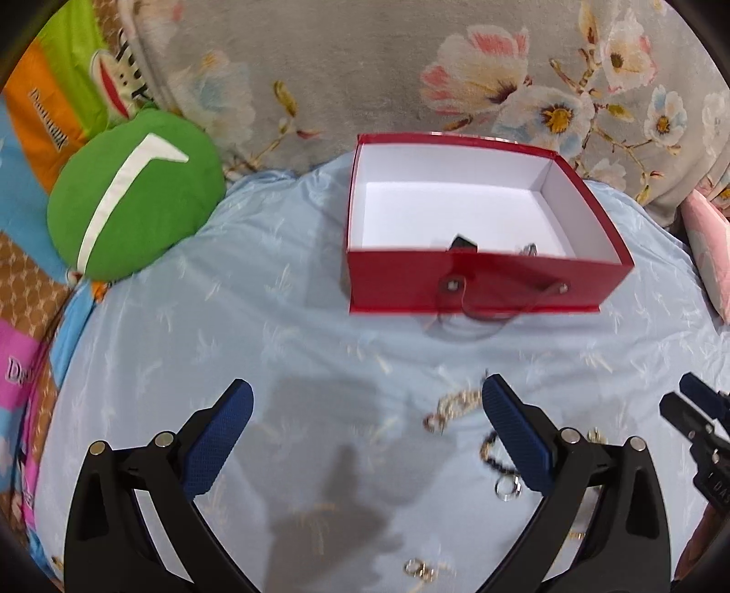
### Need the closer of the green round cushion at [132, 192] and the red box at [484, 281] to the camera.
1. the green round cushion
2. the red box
2

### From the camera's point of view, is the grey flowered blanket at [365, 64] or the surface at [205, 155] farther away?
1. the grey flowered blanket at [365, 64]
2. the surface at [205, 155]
2

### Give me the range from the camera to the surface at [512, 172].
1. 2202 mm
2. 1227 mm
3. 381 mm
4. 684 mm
3

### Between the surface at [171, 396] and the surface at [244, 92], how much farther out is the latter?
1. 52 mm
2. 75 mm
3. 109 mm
3

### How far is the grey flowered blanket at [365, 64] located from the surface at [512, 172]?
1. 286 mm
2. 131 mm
1

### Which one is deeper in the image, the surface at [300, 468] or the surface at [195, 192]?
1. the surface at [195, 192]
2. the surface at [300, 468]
1

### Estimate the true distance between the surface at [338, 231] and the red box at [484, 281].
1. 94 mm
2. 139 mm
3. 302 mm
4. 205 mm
4

